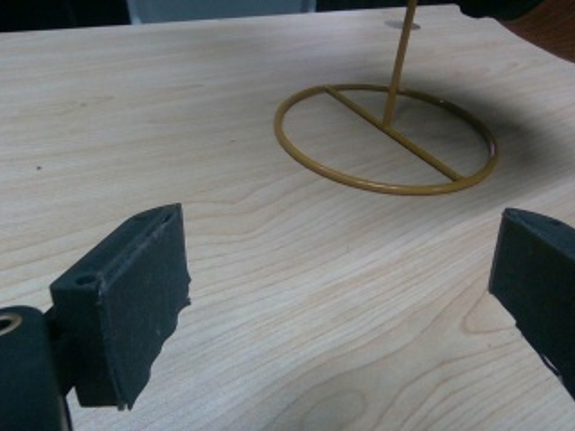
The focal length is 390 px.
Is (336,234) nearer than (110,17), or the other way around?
(336,234)

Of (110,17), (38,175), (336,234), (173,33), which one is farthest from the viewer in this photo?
(110,17)

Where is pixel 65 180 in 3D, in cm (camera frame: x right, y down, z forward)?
(-12.9, -2.0, 23.2)

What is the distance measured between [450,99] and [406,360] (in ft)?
0.901

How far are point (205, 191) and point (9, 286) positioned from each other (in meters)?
0.102

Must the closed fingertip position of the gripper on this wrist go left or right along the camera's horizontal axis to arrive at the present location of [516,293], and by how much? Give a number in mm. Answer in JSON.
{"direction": "right", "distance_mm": 37}

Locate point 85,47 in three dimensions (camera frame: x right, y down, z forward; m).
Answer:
(-0.206, -0.171, 0.404)

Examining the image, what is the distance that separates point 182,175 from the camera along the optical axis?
0.786 ft

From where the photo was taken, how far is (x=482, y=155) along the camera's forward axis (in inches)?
10.66

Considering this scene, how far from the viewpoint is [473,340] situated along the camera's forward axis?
0.501 feet

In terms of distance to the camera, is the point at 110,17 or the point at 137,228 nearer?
the point at 137,228

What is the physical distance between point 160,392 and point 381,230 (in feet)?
0.419

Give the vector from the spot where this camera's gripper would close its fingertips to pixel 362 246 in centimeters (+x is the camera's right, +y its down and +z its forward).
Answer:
(2.3, 0.8, 8.2)

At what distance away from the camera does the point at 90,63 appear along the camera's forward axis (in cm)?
37.1

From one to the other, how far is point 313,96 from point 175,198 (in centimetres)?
17.2

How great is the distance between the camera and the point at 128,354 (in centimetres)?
7.0

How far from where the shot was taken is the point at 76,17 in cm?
144.5

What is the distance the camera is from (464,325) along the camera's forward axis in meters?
0.158

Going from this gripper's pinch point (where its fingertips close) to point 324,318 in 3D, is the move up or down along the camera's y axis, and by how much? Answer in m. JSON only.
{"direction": "down", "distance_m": 0.035}

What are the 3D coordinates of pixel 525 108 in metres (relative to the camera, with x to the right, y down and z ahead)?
(0.214, -0.096, 0.339)

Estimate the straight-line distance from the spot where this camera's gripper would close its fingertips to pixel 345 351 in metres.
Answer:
0.058

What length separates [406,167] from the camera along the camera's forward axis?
25.4 cm

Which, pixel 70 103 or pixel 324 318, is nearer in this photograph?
pixel 324 318

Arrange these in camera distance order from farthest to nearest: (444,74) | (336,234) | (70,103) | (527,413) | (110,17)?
(110,17), (444,74), (70,103), (336,234), (527,413)

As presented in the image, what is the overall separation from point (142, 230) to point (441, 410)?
0.116m

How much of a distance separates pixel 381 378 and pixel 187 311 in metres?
0.081

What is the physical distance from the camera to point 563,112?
0.337 meters
